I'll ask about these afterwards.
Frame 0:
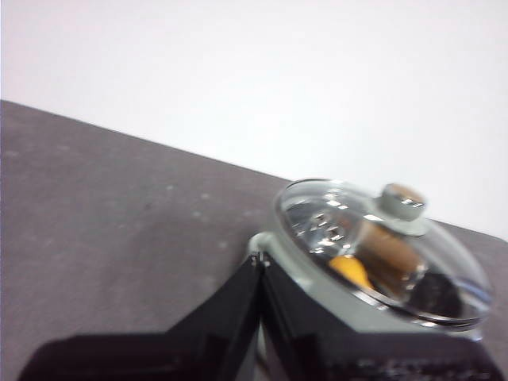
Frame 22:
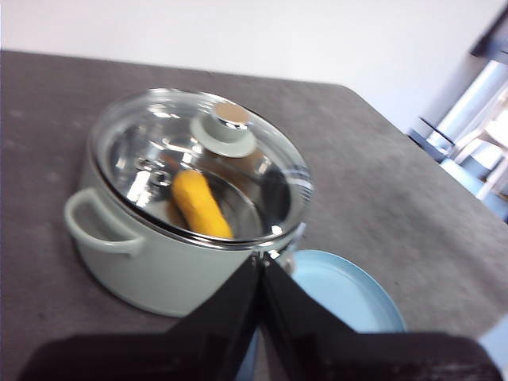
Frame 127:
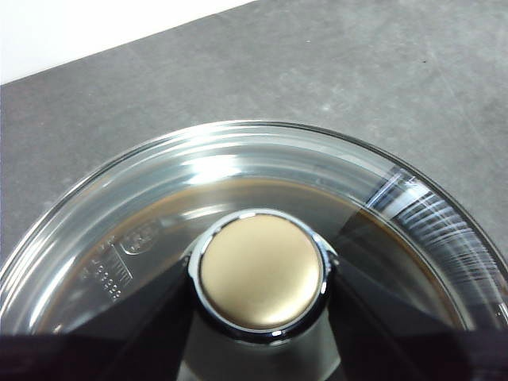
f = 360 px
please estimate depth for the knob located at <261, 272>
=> Looks like 102 millimetres.
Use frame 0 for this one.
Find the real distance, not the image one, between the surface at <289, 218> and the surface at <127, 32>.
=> Looks like 549 millimetres.
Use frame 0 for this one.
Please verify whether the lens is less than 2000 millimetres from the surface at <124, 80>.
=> yes
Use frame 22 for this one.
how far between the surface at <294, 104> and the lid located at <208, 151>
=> The distance is about 597 millimetres.
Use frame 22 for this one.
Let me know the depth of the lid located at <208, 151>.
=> Roughly 382 millimetres.
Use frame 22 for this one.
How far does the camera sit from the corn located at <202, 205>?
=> Its depth is about 417 millimetres.
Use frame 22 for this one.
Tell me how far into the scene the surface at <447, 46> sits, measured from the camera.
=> About 1362 millimetres.
